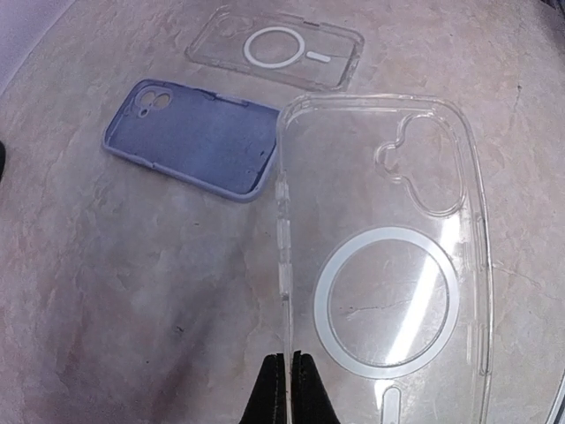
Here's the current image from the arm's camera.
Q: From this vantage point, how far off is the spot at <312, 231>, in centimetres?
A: It's about 19.2 centimetres away.
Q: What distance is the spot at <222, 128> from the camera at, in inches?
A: That's 9.0 inches.
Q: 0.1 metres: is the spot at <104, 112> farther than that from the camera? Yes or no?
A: Yes.
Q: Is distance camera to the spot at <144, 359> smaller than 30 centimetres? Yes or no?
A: Yes.
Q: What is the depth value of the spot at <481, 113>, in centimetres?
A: Roughly 22.2 centimetres.
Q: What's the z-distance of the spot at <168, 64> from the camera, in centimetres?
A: The spot at <168, 64> sits about 26.0 centimetres away.
